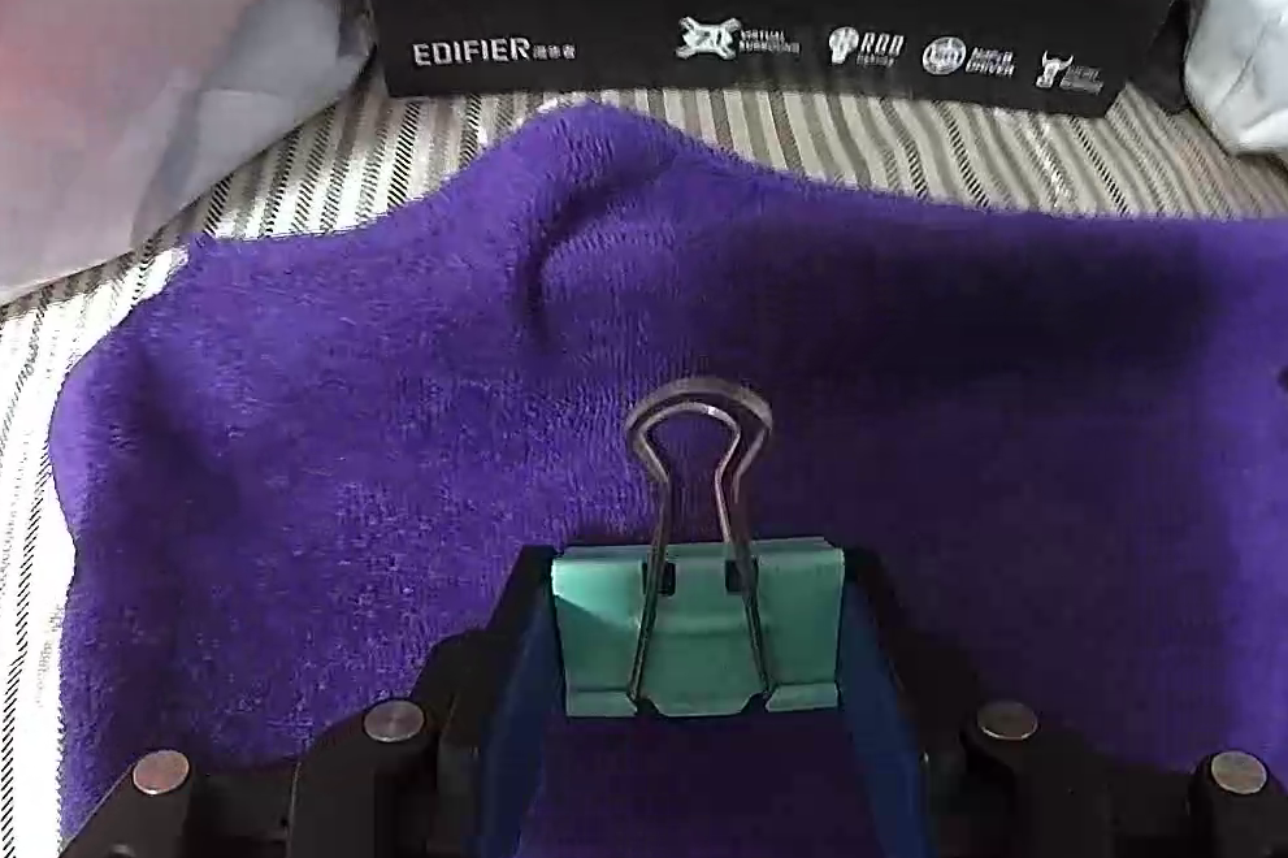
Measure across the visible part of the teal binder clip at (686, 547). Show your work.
Actual size ≈ 3.7 cm
Edges: (579, 547), (836, 547)
Size in the image = 836 - 579 = 257 px
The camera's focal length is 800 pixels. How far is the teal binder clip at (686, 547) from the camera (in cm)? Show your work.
Depth = focal length · actual size / size in the image = 800 · 3.7 / 257 = 11.5 cm
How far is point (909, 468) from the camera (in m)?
0.143
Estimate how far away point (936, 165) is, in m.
0.196
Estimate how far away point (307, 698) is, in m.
0.110
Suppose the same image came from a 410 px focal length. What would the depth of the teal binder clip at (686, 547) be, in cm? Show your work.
Depth = focal length · actual size / size in the image = 410 · 3.7 / 257 = 5.9 cm
